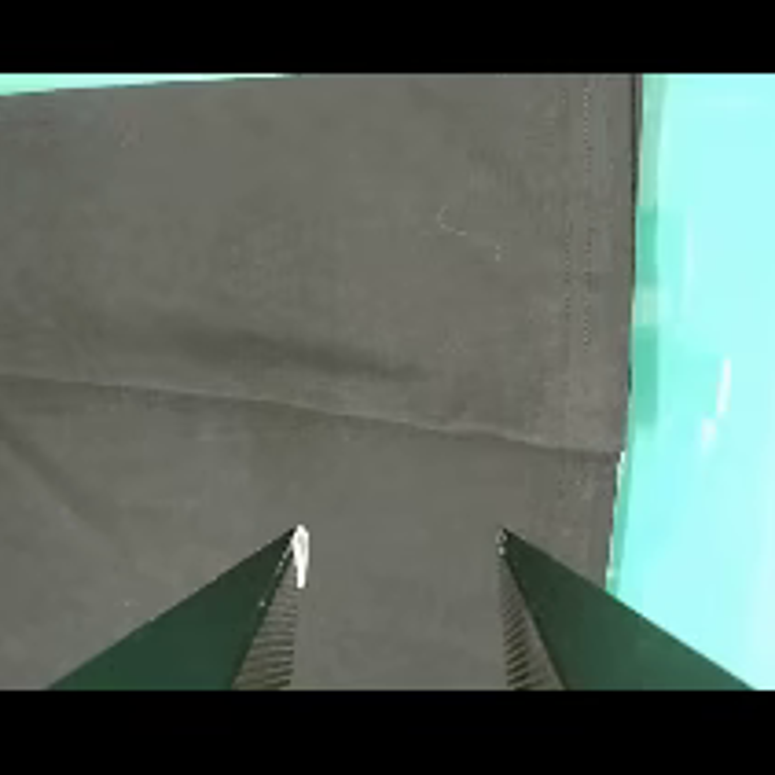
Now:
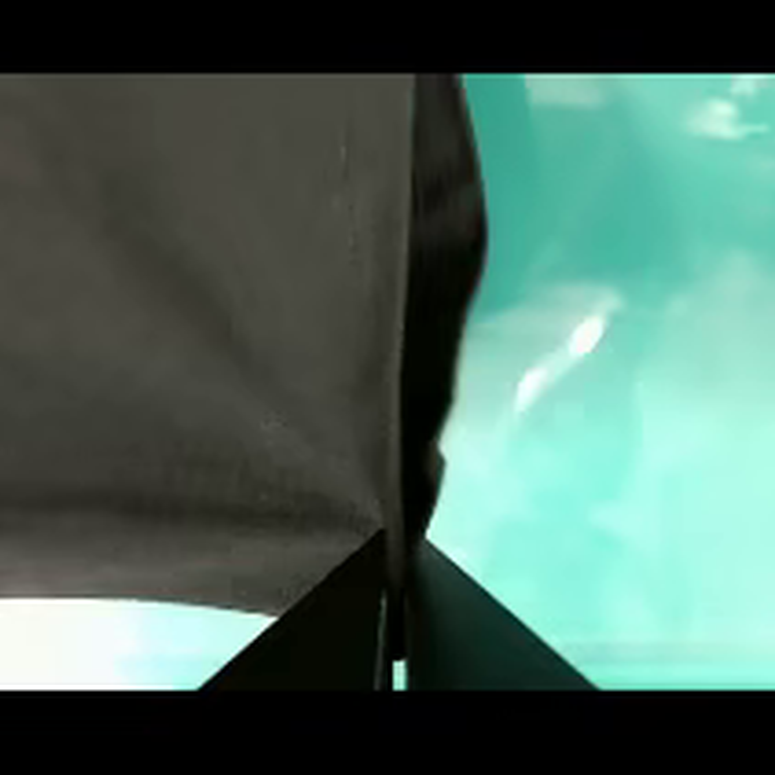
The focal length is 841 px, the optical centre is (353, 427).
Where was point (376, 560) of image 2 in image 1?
on the gripper
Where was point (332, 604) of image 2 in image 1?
on the gripper
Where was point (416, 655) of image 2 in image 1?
on the gripper
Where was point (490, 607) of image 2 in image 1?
on the gripper
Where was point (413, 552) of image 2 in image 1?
on the gripper
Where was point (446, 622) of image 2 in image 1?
on the gripper
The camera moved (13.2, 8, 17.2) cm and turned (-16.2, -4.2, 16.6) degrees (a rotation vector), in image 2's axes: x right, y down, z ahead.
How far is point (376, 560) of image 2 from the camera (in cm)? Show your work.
Same point in image 1: it moves with the camera, so can't triangulate
Depth ≈ 14.8 cm
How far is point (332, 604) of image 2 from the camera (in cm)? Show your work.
Same point in image 1: it moves with the camera, so can't triangulate
Depth ≈ 12.8 cm
